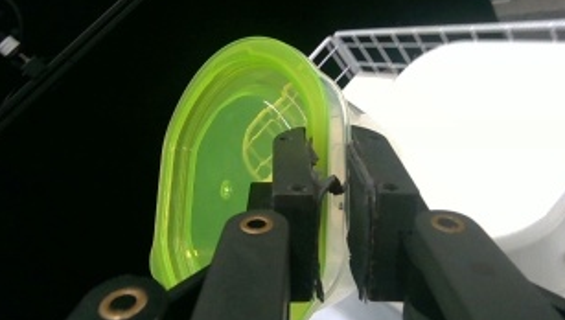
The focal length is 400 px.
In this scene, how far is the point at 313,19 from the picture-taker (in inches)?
50.30

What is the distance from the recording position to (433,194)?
17.9 cm

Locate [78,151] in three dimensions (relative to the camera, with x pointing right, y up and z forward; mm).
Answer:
(-538, 23, 1065)

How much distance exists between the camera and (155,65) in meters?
1.095

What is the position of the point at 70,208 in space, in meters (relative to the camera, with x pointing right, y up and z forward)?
(-0.570, -0.130, 1.097)

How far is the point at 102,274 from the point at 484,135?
1.225 metres

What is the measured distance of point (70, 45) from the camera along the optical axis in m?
0.987

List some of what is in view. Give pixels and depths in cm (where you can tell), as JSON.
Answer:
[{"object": "translucent lime-green plastic lid", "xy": [225, 184]}, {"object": "white plastic container", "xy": [512, 127], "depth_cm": 17.6}]

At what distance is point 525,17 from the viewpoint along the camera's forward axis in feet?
5.088

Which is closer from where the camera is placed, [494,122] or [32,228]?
[494,122]

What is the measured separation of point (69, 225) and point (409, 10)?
1.292 m

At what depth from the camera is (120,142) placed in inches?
43.67

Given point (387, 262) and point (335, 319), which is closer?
point (387, 262)

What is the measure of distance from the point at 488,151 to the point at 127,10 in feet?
3.454

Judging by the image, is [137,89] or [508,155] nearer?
[508,155]

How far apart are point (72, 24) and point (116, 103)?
22.1cm

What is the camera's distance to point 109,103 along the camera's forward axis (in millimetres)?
1067

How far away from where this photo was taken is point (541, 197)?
0.147 metres
